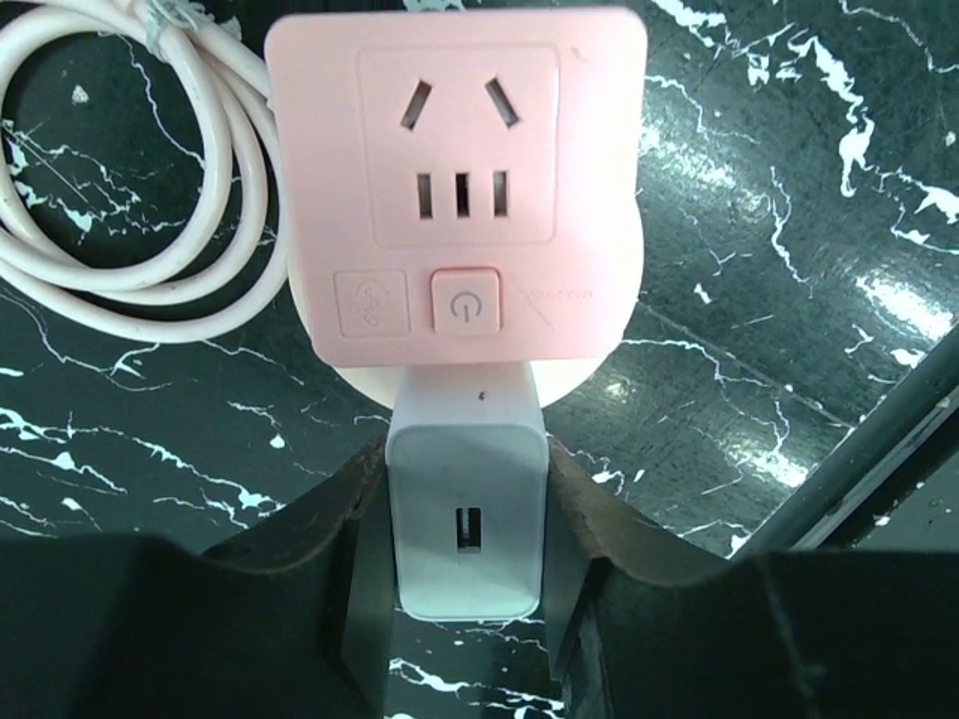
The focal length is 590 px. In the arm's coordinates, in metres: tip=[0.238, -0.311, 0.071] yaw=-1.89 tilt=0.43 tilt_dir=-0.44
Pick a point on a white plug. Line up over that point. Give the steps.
White plug: pixel (462, 517)
Going straight down, the gripper lands at: (474, 440)
Offset right in the image ≈ -0.004 m
Offset up in the image ≈ 0.003 m
Image right, in the arm's axes = (cos(yaw), sin(yaw)) = (cos(-1.89), sin(-1.89)) = (-0.314, -0.949)
Image up, in the arm's axes = (-sin(yaw), cos(yaw)) = (0.949, -0.314)
Move = offset right · image right + offset up · image up = -0.004 · (-0.314, -0.949) + 0.003 · (0.949, -0.314) = (0.004, 0.003) m
Target = tip + move = (0.238, -0.311) + (0.004, 0.003) = (0.242, -0.308) m
Distance to move = √(0.004² + 0.003²) = 0.005 m
Lined up to begin with (within 0.02 m)? 0.005 < 0.02, so yes
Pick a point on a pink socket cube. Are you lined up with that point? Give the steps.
Pink socket cube: pixel (457, 167)
Going straight down, the gripper lands at: (474, 440)
Offset right in the image ≈ -0.004 m
Offset up in the image ≈ 0.070 m
Image right, in the arm's axes = (cos(yaw), sin(yaw)) = (cos(-1.89), sin(-1.89)) = (-0.314, -0.949)
Image up, in the arm's axes = (-sin(yaw), cos(yaw)) = (0.949, -0.314)
Move = offset right · image right + offset up · image up = -0.004 · (-0.314, -0.949) + 0.070 · (0.949, -0.314) = (0.068, -0.018) m
Target = tip + move = (0.238, -0.311) + (0.068, -0.018) = (0.306, -0.329) m
Distance to move = √(0.068² + (-0.018)²) = 0.070 m
Lined up (within 0.02 m)? 0.070 ≥ 0.02, so no
